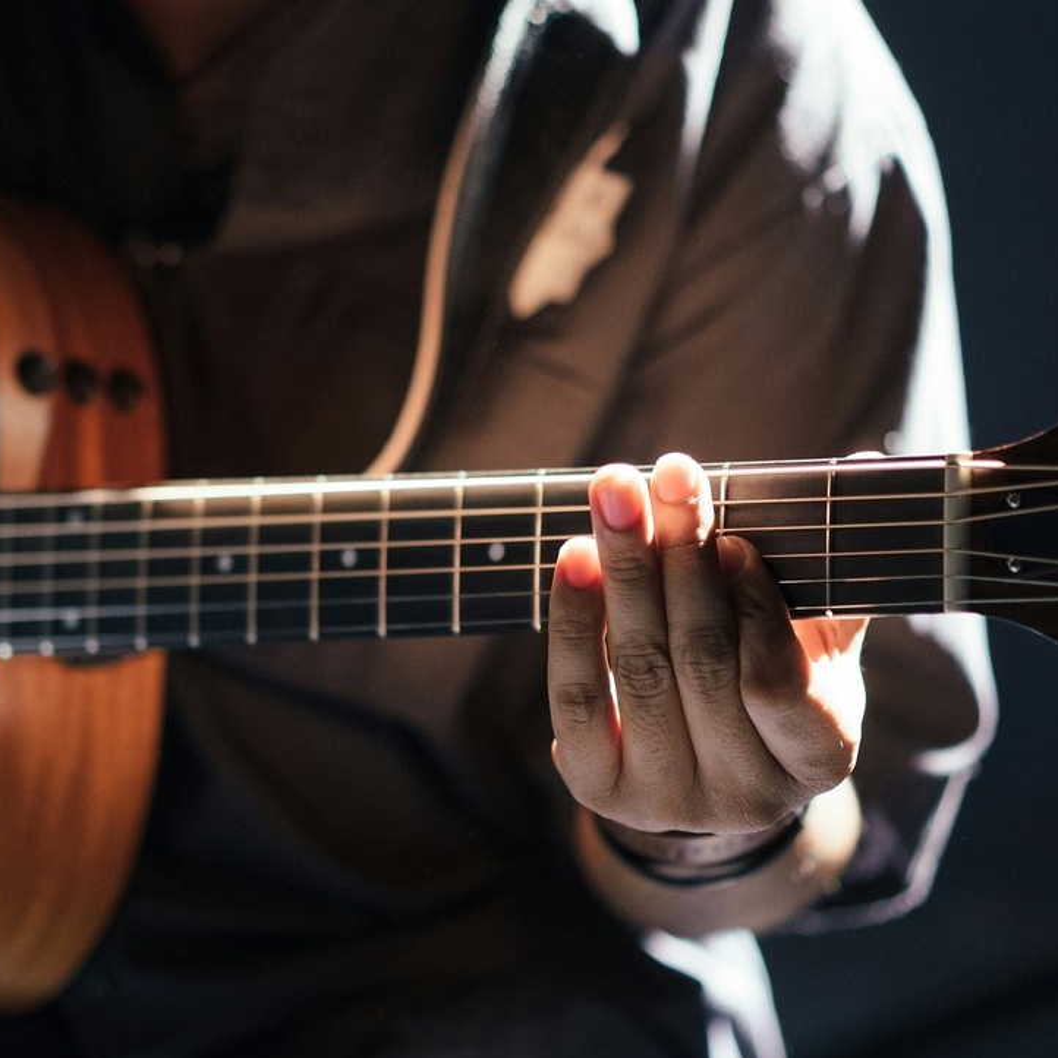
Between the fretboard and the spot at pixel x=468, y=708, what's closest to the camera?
The fretboard
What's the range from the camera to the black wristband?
0.612 m
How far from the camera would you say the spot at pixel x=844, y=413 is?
0.617 m
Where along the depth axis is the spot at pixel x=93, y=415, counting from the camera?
0.661 m
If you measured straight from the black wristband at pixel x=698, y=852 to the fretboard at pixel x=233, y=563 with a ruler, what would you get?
0.183 m
